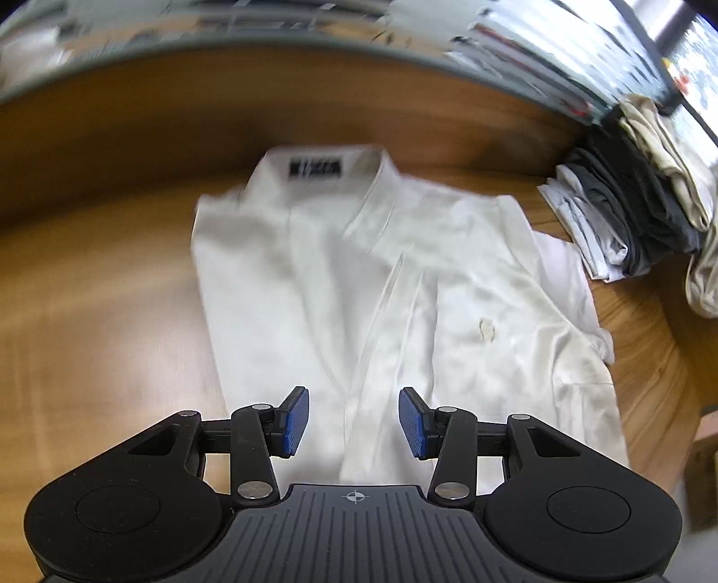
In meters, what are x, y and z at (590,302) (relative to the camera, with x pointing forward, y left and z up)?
(0.369, -0.310, 0.012)

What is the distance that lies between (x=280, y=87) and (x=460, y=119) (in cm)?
20.6

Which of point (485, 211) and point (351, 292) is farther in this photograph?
point (485, 211)

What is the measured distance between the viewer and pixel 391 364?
245 millimetres

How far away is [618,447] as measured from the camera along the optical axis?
27.8 centimetres

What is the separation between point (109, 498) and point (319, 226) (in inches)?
8.97

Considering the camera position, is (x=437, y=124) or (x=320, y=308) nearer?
(x=320, y=308)

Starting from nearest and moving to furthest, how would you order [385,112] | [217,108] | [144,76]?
[144,76] < [217,108] < [385,112]

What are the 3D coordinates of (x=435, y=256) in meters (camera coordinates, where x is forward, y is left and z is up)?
(0.306, -0.074, 0.051)

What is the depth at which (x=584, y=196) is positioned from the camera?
40.5 centimetres

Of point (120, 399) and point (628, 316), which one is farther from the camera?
point (628, 316)

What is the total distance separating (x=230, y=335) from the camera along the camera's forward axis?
8.50 inches

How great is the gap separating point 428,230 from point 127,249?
27.2cm

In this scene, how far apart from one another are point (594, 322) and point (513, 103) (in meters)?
0.289

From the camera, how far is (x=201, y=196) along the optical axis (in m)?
0.262

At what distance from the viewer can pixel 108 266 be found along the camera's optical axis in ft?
0.686

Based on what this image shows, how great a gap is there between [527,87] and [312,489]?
0.443 metres

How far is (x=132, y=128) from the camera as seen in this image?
0.191 metres

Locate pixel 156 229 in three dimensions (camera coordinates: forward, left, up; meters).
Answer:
(0.235, 0.162, 0.067)

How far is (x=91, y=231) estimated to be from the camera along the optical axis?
0.705 ft

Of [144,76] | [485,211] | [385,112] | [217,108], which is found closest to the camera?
[144,76]

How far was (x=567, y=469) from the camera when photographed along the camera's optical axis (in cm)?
6.0

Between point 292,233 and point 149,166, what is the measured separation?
0.482ft
